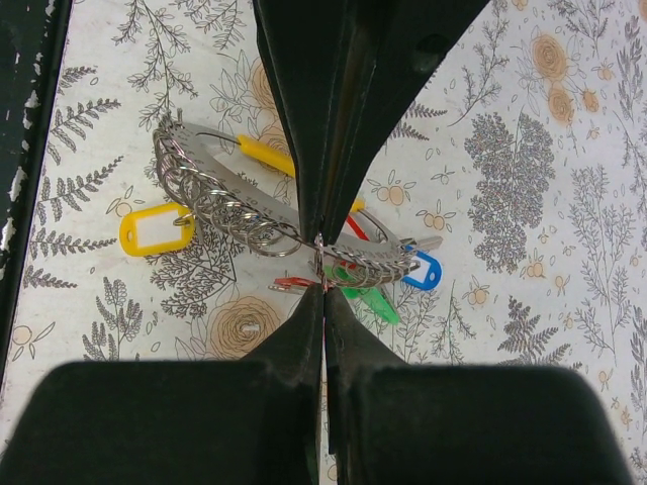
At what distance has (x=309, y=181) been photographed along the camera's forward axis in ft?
0.39

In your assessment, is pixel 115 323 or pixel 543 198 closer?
pixel 115 323

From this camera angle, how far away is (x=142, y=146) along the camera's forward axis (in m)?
0.20

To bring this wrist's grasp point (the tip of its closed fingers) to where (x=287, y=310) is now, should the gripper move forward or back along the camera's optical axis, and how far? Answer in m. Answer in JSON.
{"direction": "forward", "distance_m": 0.077}

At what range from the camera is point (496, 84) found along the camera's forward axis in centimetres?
30.0

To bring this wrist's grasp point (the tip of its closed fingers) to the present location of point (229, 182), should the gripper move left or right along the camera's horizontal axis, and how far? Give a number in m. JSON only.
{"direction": "left", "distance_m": 0.036}

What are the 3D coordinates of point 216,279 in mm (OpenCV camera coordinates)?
(-59, 17, 213)

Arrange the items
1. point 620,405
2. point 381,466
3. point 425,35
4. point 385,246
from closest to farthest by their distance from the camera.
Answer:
1. point 381,466
2. point 425,35
3. point 385,246
4. point 620,405

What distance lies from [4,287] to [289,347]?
166 mm

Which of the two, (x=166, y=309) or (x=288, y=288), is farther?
(x=288, y=288)

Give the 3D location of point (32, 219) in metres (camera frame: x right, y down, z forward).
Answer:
(-0.139, -0.013, 0.185)

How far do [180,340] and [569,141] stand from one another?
0.33m

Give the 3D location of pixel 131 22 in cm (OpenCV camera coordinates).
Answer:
(-10.4, -12.0, 20.8)

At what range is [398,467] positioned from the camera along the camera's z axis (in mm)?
29

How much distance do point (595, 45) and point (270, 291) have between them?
1.185ft

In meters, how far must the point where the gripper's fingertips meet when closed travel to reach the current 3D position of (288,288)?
0.08

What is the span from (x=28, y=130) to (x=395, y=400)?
0.23 m

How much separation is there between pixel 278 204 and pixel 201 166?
32 mm

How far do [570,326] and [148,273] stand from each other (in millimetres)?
304

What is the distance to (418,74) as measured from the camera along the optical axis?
92mm

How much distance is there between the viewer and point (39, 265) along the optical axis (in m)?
0.18

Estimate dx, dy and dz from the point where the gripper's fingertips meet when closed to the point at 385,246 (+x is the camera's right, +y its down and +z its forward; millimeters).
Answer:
(29, -19, 44)

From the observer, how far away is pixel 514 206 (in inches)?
11.63

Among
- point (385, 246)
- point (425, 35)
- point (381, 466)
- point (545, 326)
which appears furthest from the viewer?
point (545, 326)

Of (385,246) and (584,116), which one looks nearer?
(385,246)

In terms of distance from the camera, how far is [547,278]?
301 millimetres

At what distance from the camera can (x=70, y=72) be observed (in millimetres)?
196
